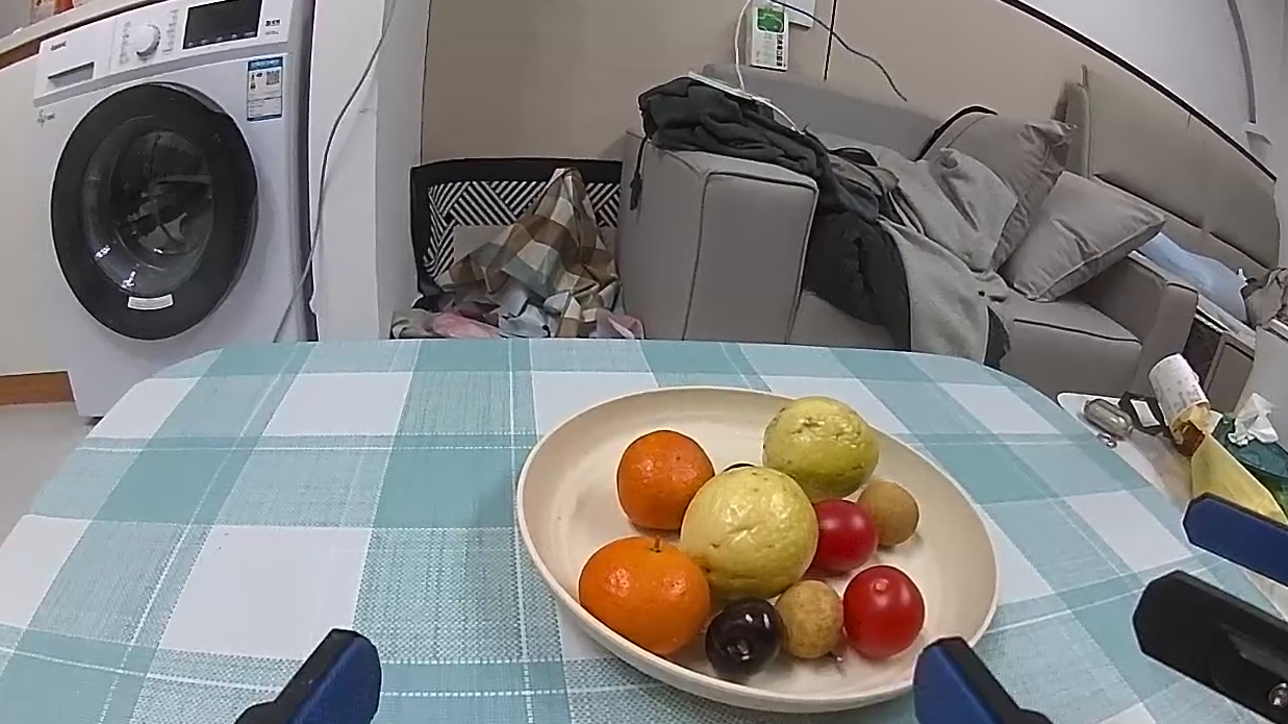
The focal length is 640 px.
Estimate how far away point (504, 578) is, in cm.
28.8
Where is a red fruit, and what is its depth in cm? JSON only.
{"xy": [884, 608], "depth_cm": 23.9}
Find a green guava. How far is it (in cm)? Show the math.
Position in the image: (752, 524)
Edge pixels: (710, 479), (792, 583)
Size in the image = sqrt((792 - 710)^2 + (583 - 479)^2) = 132 px
Actual size: about 5.4 cm
Depth = focal length * actual size / size in the image = 640 * 5.4 / 132 = 26.2 cm
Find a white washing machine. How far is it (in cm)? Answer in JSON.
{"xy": [173, 115], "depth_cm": 84.8}
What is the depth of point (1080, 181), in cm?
144.5
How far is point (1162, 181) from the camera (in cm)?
188.6
